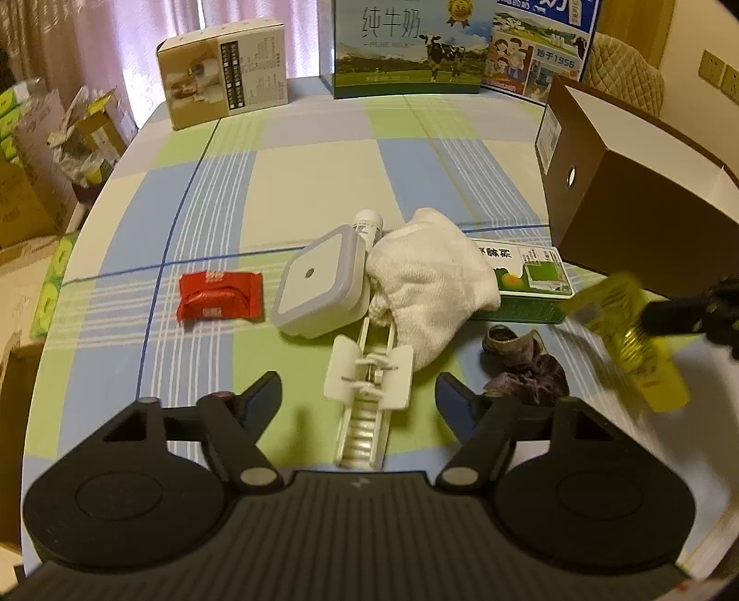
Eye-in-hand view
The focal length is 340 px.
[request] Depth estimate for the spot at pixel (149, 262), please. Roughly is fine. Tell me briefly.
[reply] From the viewpoint of this photo, the spot at pixel (149, 262) is 268 millimeters away.
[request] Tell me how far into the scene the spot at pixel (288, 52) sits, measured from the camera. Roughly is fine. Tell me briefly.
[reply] Seen from the camera, the spot at pixel (288, 52) lies at a depth of 1135 millimeters.
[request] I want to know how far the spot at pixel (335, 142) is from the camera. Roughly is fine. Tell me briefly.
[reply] The camera is separated from the spot at pixel (335, 142) by 390 millimeters.
